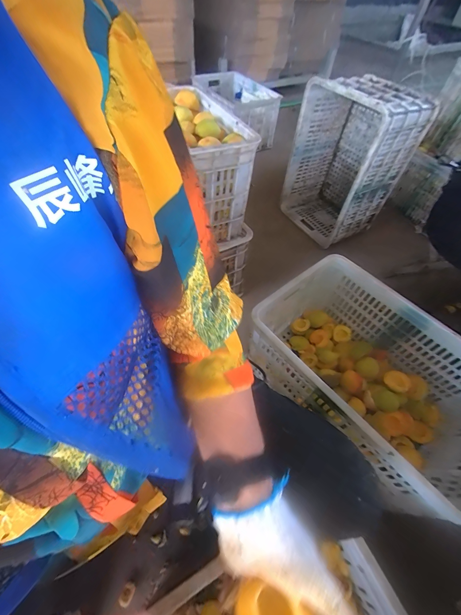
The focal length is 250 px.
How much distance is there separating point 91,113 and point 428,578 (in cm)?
95.9

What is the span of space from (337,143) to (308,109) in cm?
24.2

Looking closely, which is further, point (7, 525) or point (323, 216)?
point (323, 216)

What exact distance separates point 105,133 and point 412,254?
3.945 ft

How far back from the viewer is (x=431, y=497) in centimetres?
41.7

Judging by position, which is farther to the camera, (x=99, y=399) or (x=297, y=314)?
(x=297, y=314)

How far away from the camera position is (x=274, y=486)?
0.227 metres

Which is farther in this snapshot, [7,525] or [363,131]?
[363,131]

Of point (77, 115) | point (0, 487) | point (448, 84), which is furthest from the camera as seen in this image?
point (448, 84)

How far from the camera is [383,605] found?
0.342 metres

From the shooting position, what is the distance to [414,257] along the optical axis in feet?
3.282

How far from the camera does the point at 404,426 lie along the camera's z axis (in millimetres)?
661

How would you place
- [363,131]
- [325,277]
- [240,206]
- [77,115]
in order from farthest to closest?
[363,131], [325,277], [240,206], [77,115]

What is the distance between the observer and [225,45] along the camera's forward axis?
163.5 centimetres

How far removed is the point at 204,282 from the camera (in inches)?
9.39

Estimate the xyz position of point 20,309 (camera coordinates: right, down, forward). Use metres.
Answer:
(-0.102, 0.001, 0.122)

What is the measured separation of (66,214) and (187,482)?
0.825ft

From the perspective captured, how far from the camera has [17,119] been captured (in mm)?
101

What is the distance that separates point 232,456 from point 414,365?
2.261ft

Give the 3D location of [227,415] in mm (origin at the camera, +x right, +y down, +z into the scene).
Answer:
(-3, 105, 246)

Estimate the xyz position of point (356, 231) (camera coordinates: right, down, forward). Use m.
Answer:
(0.568, -0.342, 1.144)

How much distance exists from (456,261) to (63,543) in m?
1.072

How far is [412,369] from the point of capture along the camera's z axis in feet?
2.343
